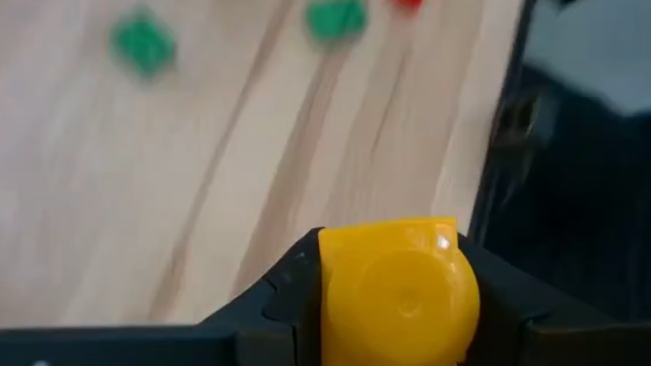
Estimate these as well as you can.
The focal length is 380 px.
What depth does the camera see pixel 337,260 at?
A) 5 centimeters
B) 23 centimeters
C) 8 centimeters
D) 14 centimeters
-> C)
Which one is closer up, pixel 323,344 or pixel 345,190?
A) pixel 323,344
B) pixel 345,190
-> A)
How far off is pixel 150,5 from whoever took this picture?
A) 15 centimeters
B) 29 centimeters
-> B)
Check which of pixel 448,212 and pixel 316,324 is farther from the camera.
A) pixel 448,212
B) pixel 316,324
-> A)
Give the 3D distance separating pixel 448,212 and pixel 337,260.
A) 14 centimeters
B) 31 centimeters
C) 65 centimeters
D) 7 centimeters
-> B)
